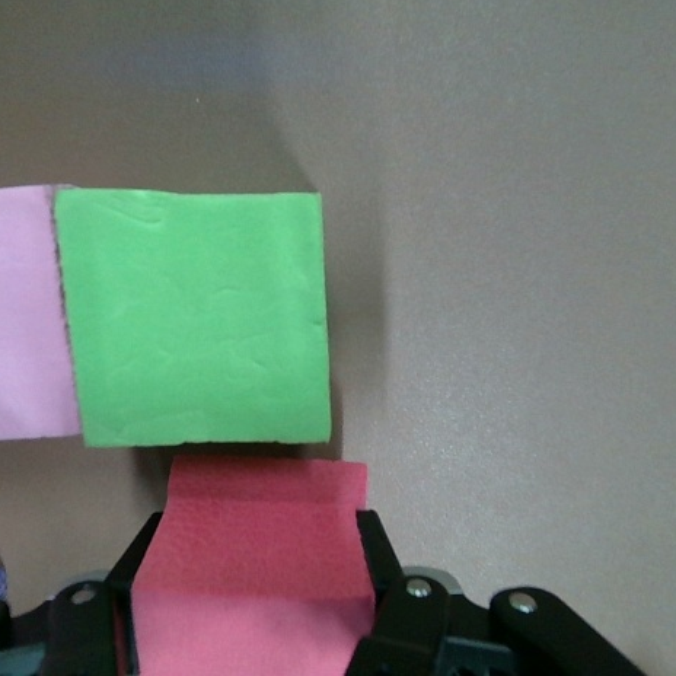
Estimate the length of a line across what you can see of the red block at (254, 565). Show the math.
Real size ≈ 4.8 cm
Edges: (140, 565), (367, 565)
Size in pixels = 367 − 140 = 227 px
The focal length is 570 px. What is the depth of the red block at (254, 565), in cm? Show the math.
Distance from the camera = focal length × real size / size in pixels = 570 × 4.8 / 227 = 12.1 cm
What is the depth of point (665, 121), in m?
0.176
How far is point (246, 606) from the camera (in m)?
0.111
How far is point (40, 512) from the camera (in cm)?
20.6
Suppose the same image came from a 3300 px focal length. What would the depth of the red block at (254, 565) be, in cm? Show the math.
Distance from the camera = focal length × real size / size in pixels = 3300 × 4.8 / 227 = 69.8 cm
